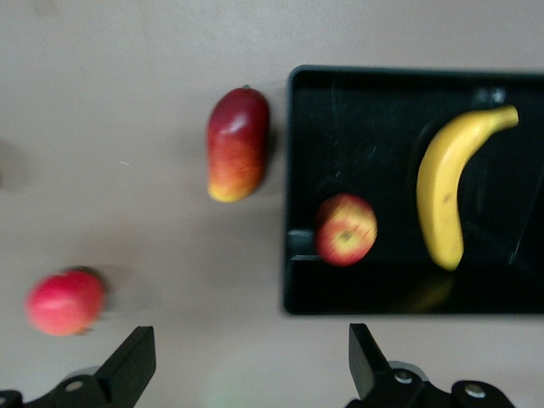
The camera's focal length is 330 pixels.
[request] From this photo, how wide is the apple? I need it in centimetres.
[reply] The apple: about 6.4 centimeters.
[request] What is the true 3D distance from the apple near (346, 230) to the box near (357, 127)? I need it in centimetres.
[reply] About 11.8 centimeters, straight-line.
[request] Please determine how far apart the round red fruit near (65, 301) and the banana near (444, 195) are. I need it in centimetres.
[reply] roughly 44.9 centimeters
